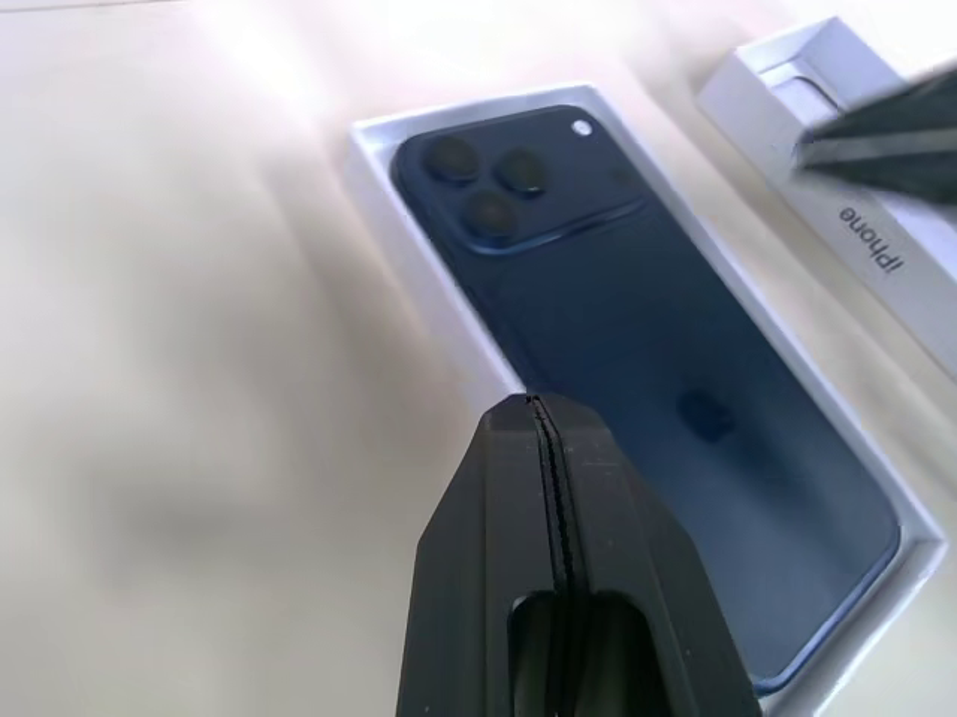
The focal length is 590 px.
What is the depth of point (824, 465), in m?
0.152
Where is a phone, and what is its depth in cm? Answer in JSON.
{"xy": [690, 426], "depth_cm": 14.4}
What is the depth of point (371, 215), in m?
0.160
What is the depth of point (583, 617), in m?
0.058
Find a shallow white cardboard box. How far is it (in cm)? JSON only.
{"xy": [489, 380], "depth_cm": 13.8}
